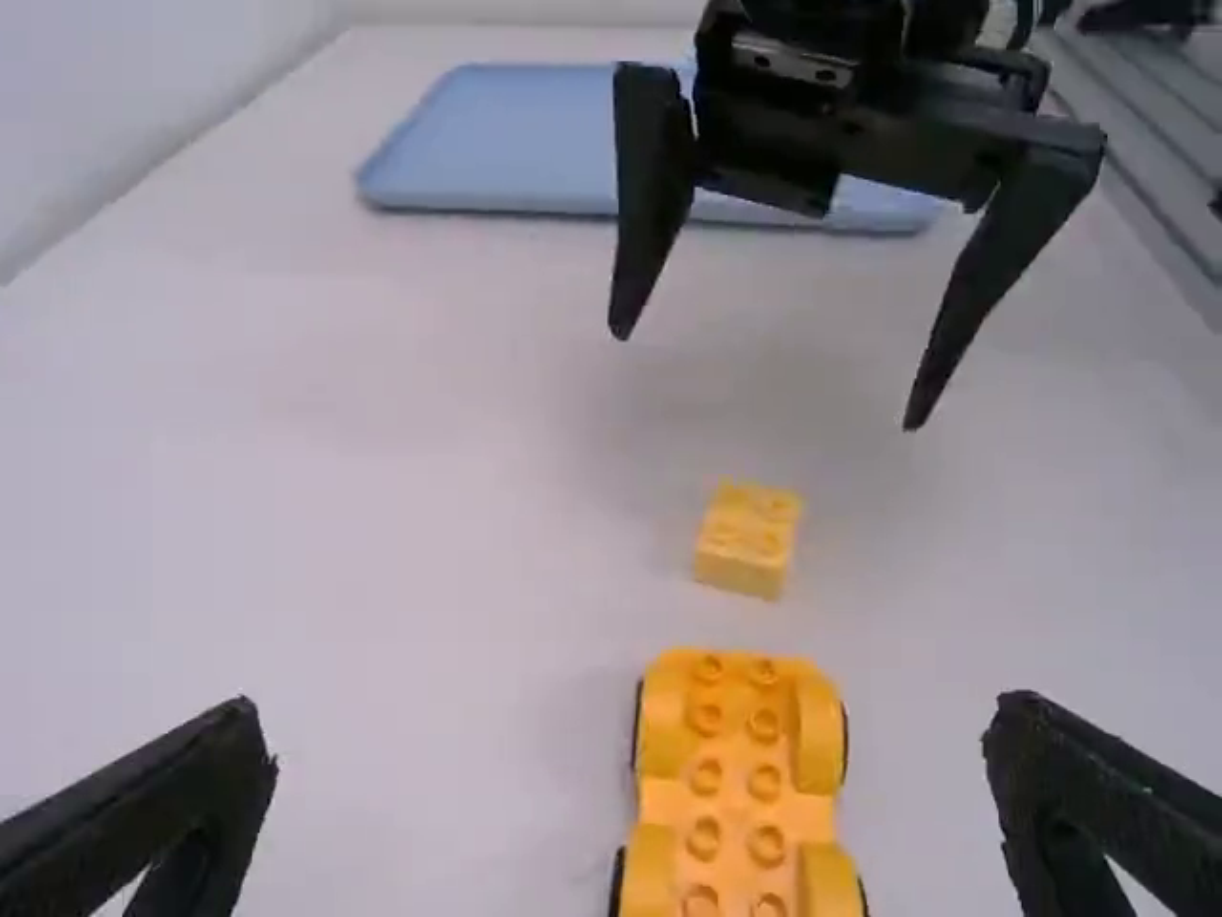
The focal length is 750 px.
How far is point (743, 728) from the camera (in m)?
0.211
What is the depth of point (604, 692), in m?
0.243
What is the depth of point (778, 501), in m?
0.273
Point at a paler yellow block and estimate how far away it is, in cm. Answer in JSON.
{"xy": [739, 746], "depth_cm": 20.8}
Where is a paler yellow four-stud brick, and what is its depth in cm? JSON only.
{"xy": [745, 545], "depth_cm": 26.0}
